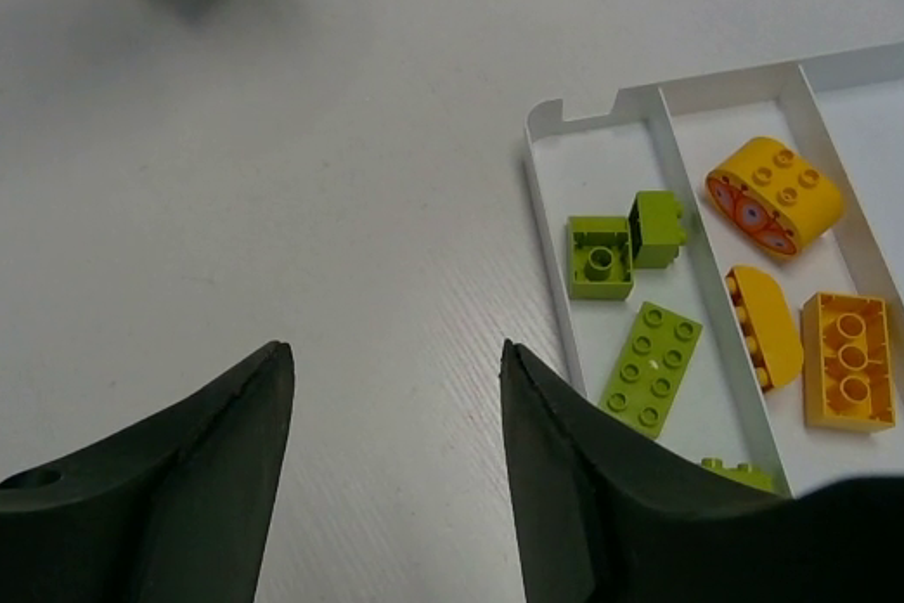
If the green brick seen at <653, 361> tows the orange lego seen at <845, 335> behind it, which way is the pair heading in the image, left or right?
Left.
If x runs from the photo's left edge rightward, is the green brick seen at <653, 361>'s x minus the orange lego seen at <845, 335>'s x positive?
No.
